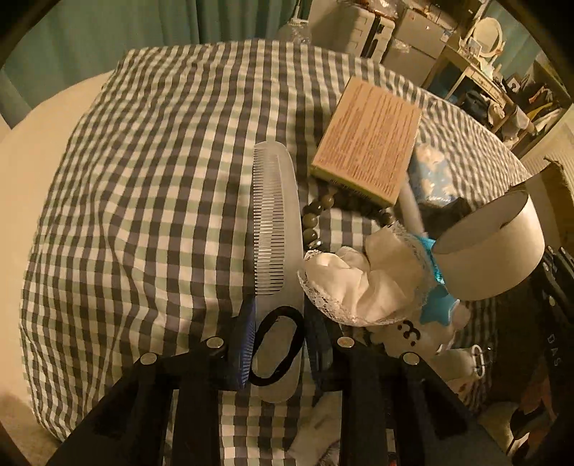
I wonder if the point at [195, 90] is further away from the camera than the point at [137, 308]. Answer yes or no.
yes
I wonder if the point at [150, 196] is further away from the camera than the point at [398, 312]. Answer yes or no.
yes
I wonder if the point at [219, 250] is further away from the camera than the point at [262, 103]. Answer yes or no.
no
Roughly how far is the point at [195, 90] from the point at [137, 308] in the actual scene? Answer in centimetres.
21.8
